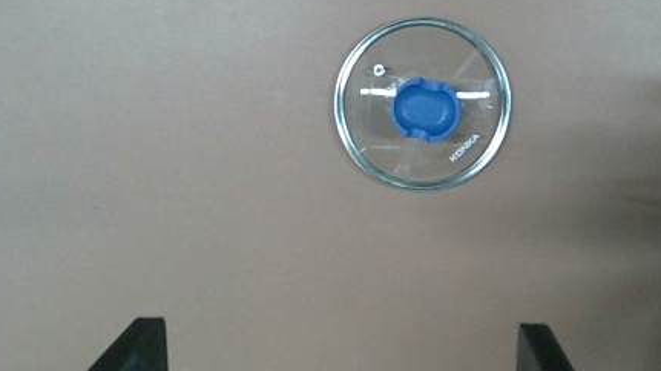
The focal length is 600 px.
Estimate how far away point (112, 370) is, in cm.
12.2
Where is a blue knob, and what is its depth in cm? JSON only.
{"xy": [425, 103], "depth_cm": 53.4}
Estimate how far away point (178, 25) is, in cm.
59.2
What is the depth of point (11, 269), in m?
0.627
